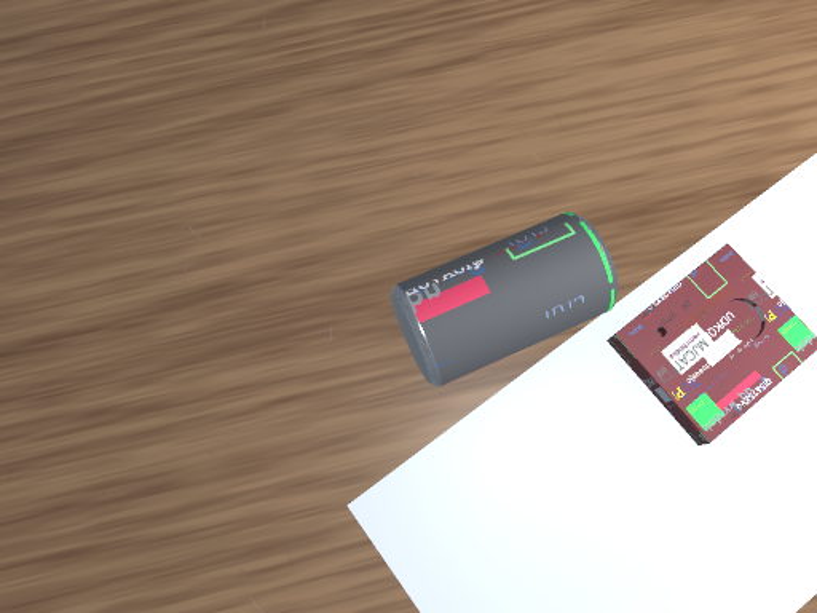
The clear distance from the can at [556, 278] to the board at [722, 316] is 1.5 cm.
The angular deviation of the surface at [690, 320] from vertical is 90 deg.
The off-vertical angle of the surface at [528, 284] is 80 deg.
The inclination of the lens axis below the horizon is 74 deg.
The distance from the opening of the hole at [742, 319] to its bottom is 0.5 cm.
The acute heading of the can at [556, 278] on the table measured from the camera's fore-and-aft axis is 64 deg.
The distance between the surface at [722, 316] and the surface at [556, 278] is 12.6 cm.
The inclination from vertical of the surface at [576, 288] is 58 deg.
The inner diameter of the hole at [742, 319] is 2.7 cm.
